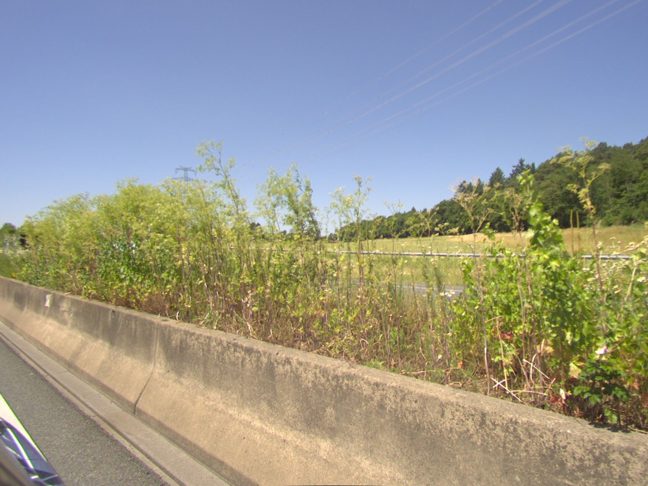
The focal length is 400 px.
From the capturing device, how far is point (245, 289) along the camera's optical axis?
4461 millimetres

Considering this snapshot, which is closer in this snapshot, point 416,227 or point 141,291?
point 416,227

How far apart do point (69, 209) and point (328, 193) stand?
19.3 ft

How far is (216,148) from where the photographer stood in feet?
13.0

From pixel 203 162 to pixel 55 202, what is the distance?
5711mm

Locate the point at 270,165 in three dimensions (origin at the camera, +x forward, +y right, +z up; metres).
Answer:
(4.39, -0.57, 0.82)

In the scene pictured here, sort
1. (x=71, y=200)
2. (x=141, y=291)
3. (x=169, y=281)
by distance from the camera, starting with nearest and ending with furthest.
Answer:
(x=169, y=281), (x=141, y=291), (x=71, y=200)

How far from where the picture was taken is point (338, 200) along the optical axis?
143 inches

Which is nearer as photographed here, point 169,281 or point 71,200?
point 169,281

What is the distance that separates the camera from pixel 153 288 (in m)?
4.73

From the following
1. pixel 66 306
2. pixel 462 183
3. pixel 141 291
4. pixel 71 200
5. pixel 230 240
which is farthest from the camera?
pixel 71 200

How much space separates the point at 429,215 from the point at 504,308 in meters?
10.3

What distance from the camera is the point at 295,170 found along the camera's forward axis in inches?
172

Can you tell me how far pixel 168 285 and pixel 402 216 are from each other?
10.2 feet

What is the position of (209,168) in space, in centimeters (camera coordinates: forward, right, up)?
(377, -106, 67)

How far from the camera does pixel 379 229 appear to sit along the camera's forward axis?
2.84 m

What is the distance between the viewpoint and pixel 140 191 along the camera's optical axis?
21.1 feet

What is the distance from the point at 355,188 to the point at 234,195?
4.39ft

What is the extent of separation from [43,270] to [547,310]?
1207 centimetres

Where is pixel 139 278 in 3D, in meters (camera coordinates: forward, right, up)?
(4.79, -2.15, -0.40)

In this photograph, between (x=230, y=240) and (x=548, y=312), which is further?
(x=548, y=312)

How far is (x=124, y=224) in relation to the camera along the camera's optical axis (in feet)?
18.7

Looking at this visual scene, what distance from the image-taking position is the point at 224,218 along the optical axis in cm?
443
